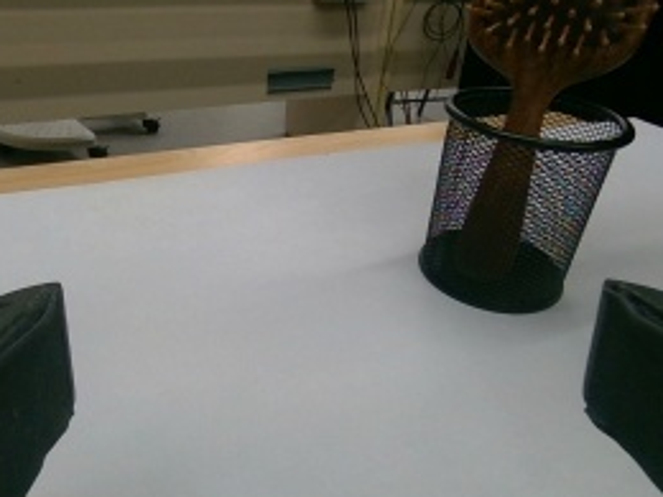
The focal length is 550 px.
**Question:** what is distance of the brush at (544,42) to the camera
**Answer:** about 28 cm

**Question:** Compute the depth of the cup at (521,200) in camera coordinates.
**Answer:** about 28 cm

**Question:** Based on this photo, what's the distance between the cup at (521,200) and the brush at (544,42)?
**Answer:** about 8 cm

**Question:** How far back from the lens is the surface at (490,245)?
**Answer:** about 30 cm

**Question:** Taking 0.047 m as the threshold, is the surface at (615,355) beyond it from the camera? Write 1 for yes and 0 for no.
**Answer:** 1

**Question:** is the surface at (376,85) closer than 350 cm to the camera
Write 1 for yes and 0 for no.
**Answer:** 1

